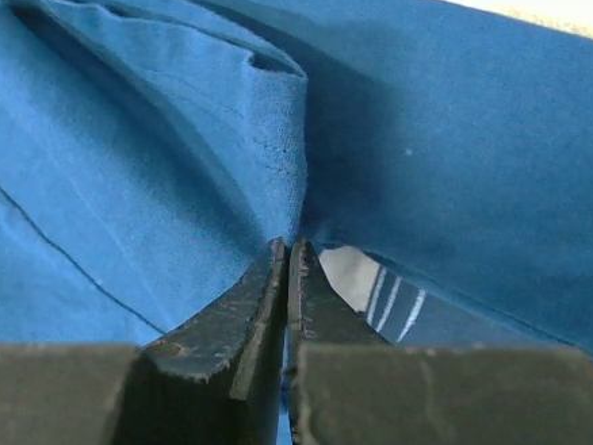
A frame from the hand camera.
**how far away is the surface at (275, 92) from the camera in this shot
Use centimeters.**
15.0 centimeters.

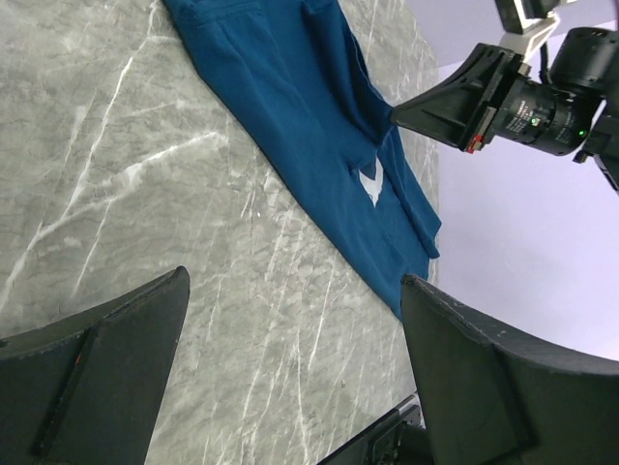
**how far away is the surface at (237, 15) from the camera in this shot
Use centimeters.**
29.7 centimeters.

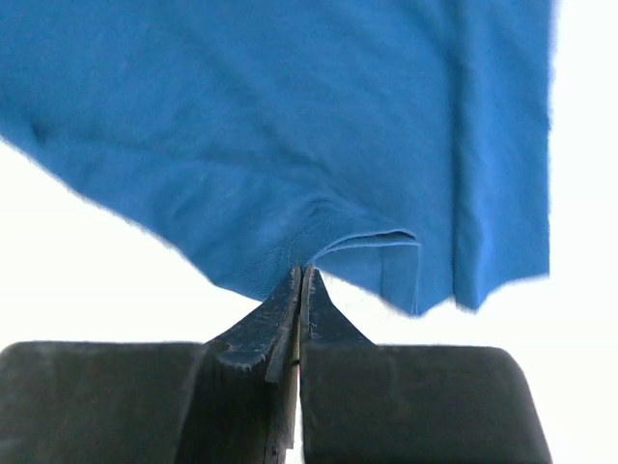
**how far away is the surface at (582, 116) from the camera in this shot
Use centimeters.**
28.8 centimeters.

